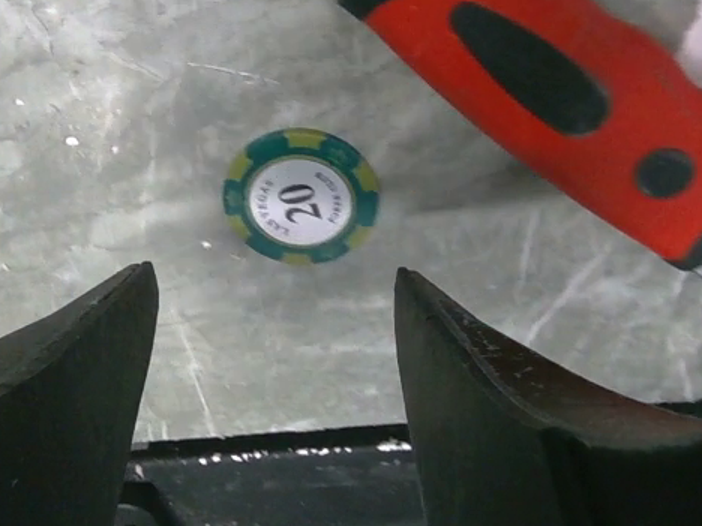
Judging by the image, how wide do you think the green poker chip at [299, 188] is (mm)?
40

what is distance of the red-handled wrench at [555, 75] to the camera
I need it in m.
0.130

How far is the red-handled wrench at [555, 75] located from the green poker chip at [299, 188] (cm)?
6.7

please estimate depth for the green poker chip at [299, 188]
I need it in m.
0.167

